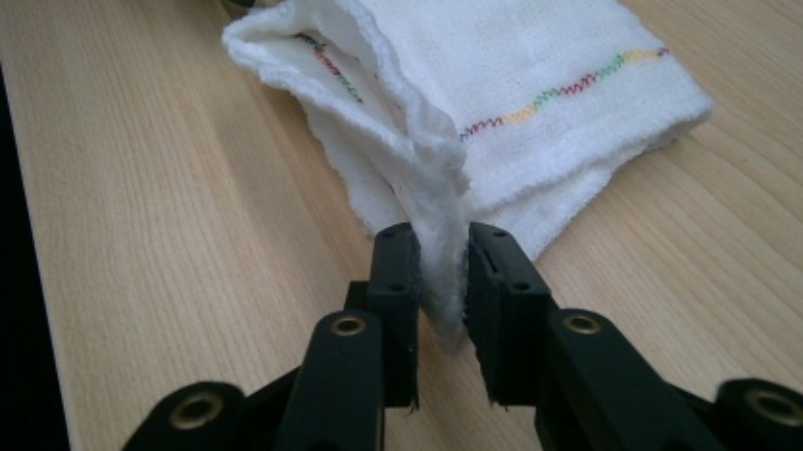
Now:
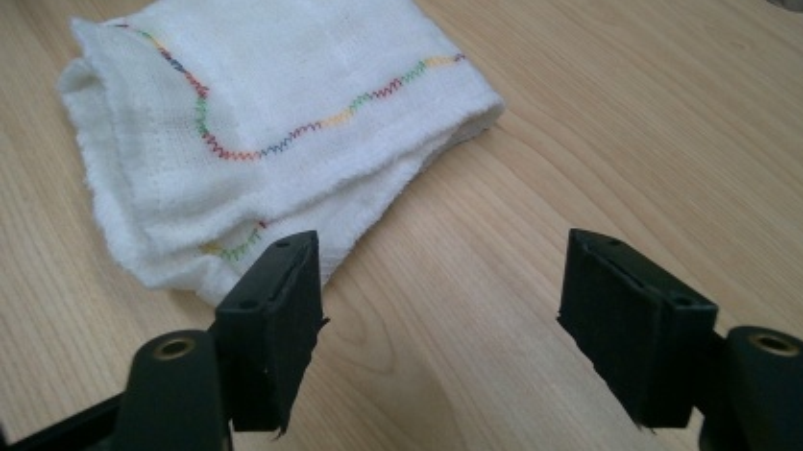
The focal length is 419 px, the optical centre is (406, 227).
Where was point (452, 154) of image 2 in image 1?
[636, 165]
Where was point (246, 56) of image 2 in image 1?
[424, 40]
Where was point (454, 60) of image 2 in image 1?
[657, 55]
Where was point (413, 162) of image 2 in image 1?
[603, 172]
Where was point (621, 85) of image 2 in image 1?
out of view
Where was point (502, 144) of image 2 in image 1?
[695, 159]
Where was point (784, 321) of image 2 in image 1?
out of view
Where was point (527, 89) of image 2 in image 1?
[726, 94]
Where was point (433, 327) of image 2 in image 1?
hidden
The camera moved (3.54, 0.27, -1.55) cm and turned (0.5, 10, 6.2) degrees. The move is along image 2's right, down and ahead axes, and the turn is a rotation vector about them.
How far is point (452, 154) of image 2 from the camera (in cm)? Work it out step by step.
In image 1: (636, 165)
Lens distortion: small
Without the rotation = (636, 165) rotated by (-0.5, -10, -6.2) degrees = (541, 154)
Disparity in x = 541 - 452 = 89 px
Pixels from centre = 541 - 406 = 135 px
Depth = (focal length × move right - pixels from centre × move ahead) / disparity = (419 × 3.54 - 135 × (-1.55)) / 89 = (1483.26 - (-209.25)) / 89 = 1692.51 / 89 = 19.0 cm
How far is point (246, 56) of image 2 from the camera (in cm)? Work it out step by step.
In image 1: (424, 40)
Lens distortion: small
Without the rotation = (424, 40) rotated by (-0.5, -10, -6.2) degrees = (330, 45)
Disparity in x = 330 - 246 = 84 px
Pixels from centre = 330 - 406 = -76 px
Depth = (focal length × move right - pixels from centre × move ahead) / disparity = (419 × 3.54 - (-76) × (-1.55)) / 84 = (1483.26 - 117.8) / 84 = 1365.46 / 84 = 16.3 cm
